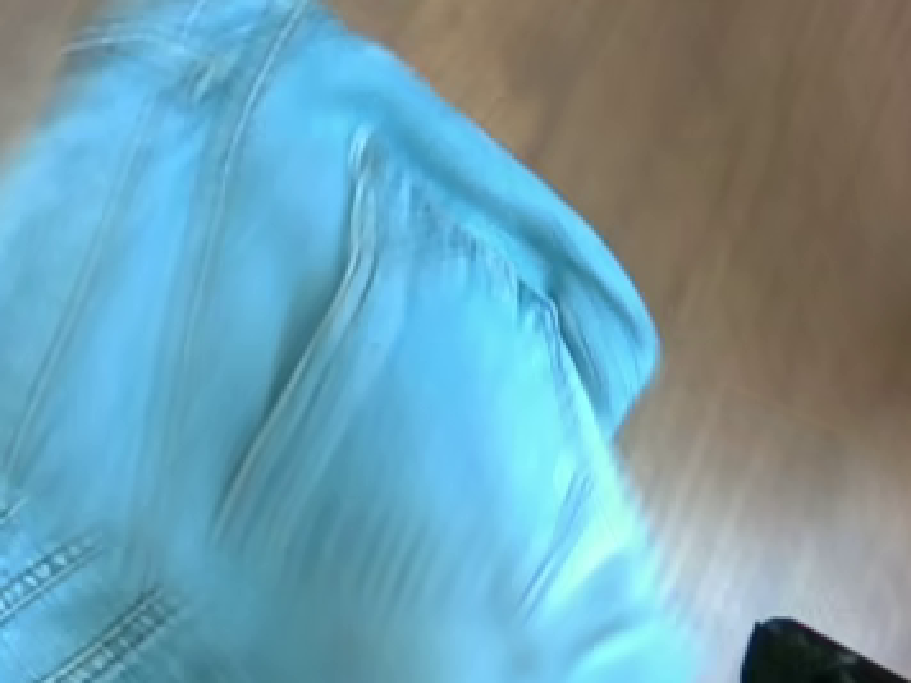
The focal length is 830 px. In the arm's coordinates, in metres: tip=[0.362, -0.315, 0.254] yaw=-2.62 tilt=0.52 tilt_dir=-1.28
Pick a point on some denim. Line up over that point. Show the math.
Denim: pixel (259, 520)
Going straight down, the gripper lands at: (268, 463)
Error right in the picture ≈ -0.004 m
Error up in the picture ≈ -0.024 m
Picture right, in the arm's axes = (cos(yaw), sin(yaw)) = (cos(-2.62), sin(-2.62)) = (-0.867, -0.498)
Picture up, in the arm's axes = (-sin(yaw), cos(yaw)) = (0.498, -0.867)
Move = error right · picture right + error up · picture up = -0.004 · (-0.867, -0.498) + (-0.024) · (0.498, -0.867) = (-0.008, 0.023) m
Target = tip + move = (0.362, -0.315) + (-0.008, 0.023) = (0.354, -0.292) m
Distance to move = √((-0.008)² + 0.023²) = 0.024 m
Lined up before the move (within 0.02 m)? 0.024 ≥ 0.02, so no
